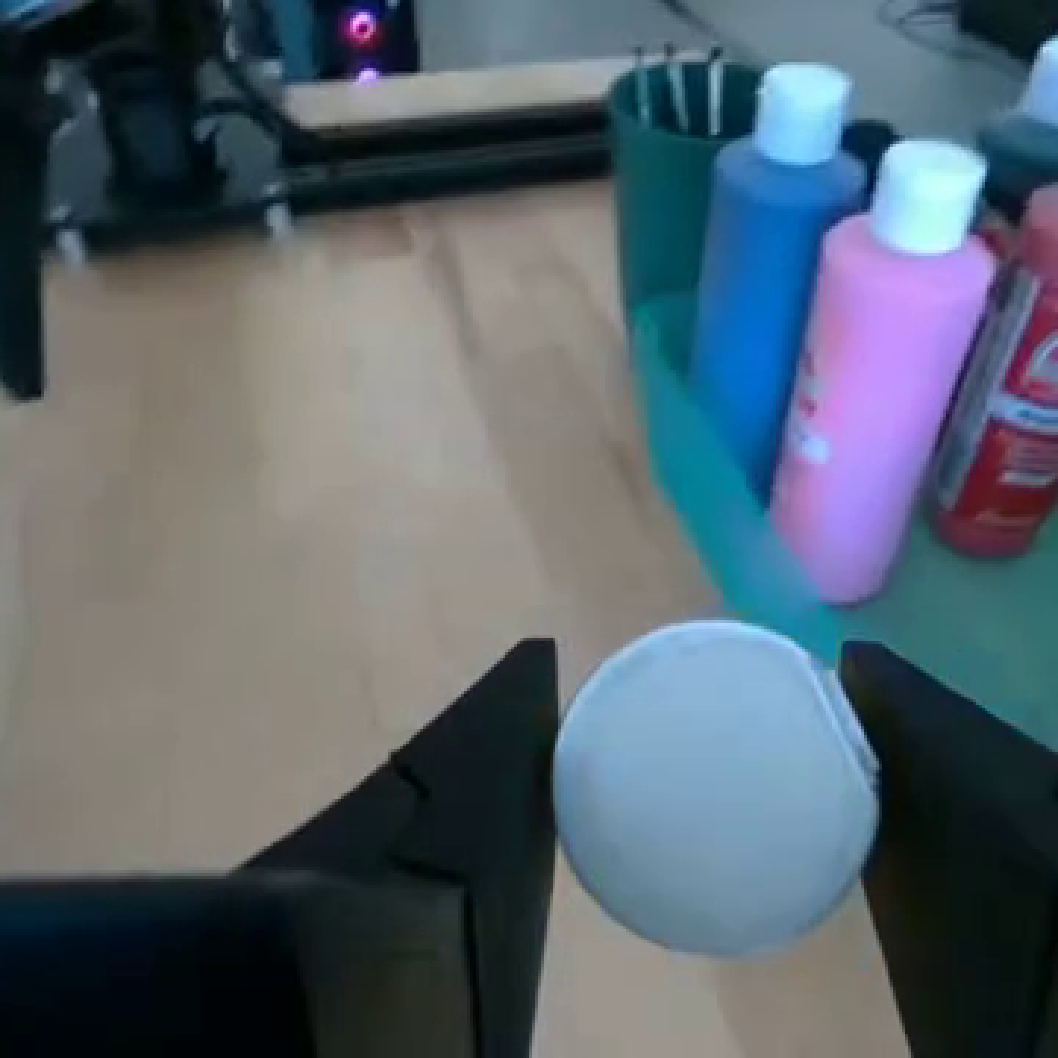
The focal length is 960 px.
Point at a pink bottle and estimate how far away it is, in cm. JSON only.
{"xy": [906, 268], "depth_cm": 26.5}
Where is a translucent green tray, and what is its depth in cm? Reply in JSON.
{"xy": [1018, 630], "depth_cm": 35.6}
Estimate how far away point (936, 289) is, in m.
0.26
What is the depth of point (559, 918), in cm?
27.3
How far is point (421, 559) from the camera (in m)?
0.37
